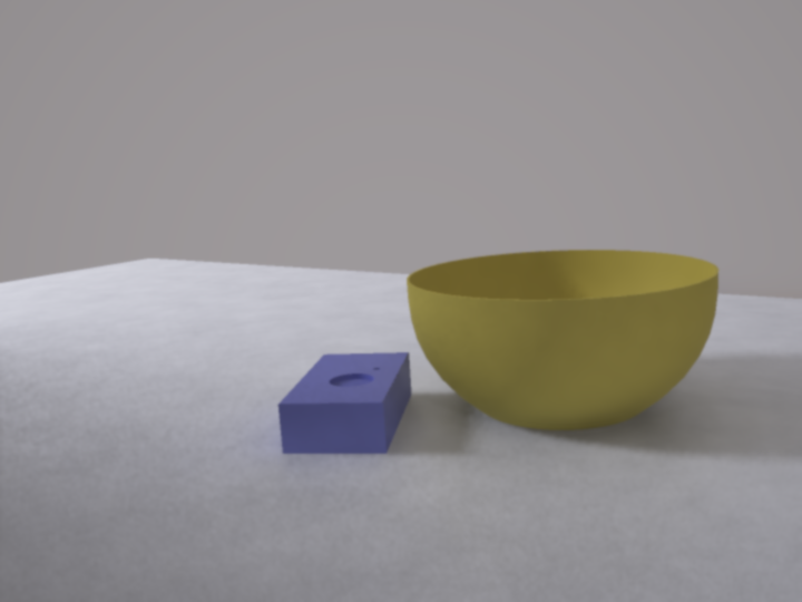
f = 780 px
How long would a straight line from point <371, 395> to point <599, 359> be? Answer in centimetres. 15
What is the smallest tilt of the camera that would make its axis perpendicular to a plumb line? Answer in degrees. 11
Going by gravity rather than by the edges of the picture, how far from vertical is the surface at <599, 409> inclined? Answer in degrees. 42
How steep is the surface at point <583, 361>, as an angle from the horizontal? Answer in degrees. 77
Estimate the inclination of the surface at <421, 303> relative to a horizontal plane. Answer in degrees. 89
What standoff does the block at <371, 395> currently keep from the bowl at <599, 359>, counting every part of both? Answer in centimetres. 2
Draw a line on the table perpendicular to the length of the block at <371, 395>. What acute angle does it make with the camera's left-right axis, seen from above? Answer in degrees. 9
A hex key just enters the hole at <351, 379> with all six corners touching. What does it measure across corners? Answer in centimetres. 3
